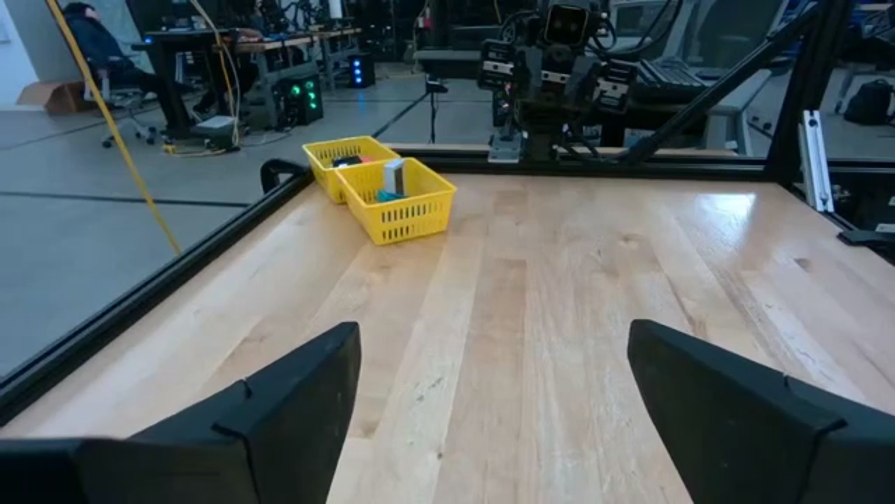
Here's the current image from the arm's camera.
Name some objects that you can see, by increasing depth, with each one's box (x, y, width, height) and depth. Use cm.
yellow plastic basket: [336, 158, 120, 87]; 52.2 cm
yellow plastic basket: [303, 136, 97, 67]; 72.5 cm
black backpack: [843, 80, 52, 46]; 346.9 cm
black desk: [133, 29, 85, 110]; 388.5 cm
black computer tower: [277, 76, 46, 51]; 447.5 cm
office chair: [84, 60, 74, 88]; 473.0 cm
black computer tower: [348, 53, 28, 35]; 500.3 cm
cardboard box: [17, 81, 79, 34]; 512.1 cm

